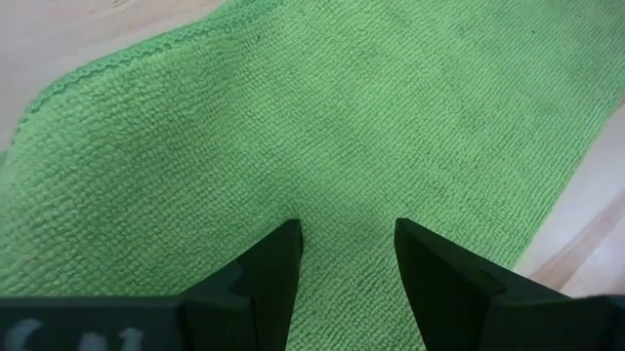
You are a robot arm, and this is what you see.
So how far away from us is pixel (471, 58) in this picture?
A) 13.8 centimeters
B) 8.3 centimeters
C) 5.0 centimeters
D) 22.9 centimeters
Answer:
A
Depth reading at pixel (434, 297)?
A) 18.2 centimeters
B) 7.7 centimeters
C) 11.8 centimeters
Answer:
B
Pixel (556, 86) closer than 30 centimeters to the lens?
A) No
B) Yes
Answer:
B
